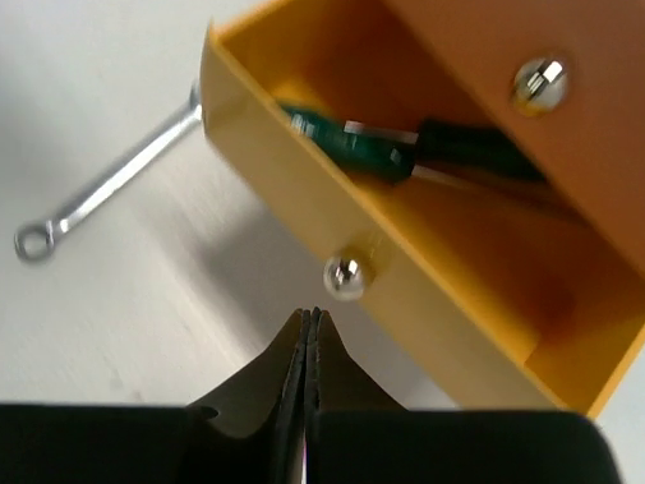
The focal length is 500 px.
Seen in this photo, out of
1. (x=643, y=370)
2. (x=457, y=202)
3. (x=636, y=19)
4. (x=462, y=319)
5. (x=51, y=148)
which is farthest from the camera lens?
(x=643, y=370)

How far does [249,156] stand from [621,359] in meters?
0.19

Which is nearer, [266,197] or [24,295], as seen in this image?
[266,197]

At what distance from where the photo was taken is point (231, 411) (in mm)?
75

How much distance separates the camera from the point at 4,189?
0.34 metres

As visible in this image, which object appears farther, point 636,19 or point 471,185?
point 471,185

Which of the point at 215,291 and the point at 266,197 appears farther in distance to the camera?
the point at 215,291

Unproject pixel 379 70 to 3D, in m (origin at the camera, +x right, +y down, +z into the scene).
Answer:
(0.034, -0.101, 0.299)

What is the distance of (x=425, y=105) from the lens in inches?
11.52

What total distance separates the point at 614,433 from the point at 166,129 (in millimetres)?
413

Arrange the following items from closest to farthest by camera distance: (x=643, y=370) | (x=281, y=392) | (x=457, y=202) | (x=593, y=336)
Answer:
1. (x=281, y=392)
2. (x=593, y=336)
3. (x=457, y=202)
4. (x=643, y=370)

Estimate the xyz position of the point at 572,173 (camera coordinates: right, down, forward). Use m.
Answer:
(0.102, -0.028, 0.203)

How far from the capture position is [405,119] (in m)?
0.29

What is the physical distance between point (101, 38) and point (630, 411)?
0.50 metres

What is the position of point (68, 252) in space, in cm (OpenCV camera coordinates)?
(-16.7, 0.7, 33.1)

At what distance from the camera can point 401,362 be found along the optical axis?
356 mm

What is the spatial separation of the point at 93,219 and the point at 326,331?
0.27 m

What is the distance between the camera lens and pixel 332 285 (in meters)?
0.22

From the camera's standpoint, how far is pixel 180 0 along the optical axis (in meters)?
0.41

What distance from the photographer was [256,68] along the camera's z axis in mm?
255

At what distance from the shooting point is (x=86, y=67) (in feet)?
1.23

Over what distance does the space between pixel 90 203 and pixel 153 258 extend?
0.06m

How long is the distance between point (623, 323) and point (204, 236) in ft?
0.85
